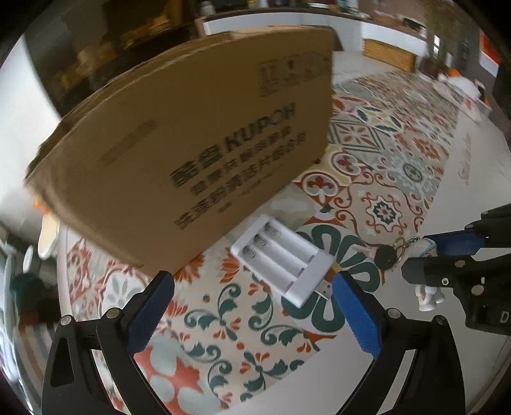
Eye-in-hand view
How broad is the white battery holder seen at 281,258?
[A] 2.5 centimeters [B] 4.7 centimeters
B
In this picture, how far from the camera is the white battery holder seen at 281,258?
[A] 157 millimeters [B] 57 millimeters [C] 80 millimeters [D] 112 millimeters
A
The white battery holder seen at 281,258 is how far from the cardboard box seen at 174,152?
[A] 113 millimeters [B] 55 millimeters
A
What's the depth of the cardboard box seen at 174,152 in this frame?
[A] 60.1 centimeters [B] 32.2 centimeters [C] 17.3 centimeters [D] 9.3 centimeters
D
